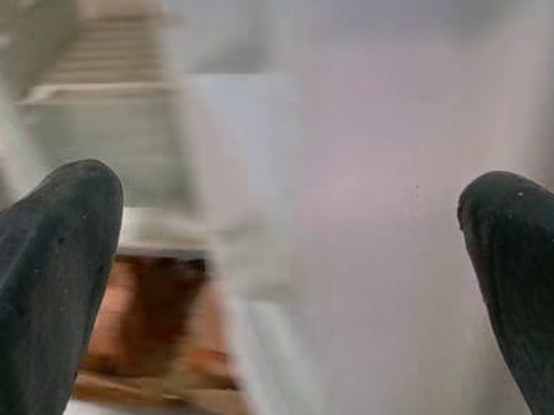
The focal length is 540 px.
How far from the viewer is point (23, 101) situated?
783mm

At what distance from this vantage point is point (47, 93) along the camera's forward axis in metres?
0.777

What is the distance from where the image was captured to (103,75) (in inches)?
30.82

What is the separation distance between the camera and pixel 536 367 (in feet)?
0.266

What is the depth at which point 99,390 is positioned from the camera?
90.3cm

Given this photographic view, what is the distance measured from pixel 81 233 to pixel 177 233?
78.6cm

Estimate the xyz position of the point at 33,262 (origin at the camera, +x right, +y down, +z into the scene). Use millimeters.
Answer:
(-29, 7, 64)

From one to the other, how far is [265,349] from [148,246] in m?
0.344

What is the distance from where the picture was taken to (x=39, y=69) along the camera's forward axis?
809 millimetres

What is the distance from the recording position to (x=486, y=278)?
9.3 centimetres

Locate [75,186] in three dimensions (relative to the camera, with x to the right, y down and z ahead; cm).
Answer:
(-3.2, -0.3, 8.3)

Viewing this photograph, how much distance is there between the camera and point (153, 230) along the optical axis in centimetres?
86.0

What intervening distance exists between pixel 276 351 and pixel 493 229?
0.484 meters

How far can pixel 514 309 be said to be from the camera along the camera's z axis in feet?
0.281

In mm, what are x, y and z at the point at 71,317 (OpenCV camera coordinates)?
(-30, 16, 78)
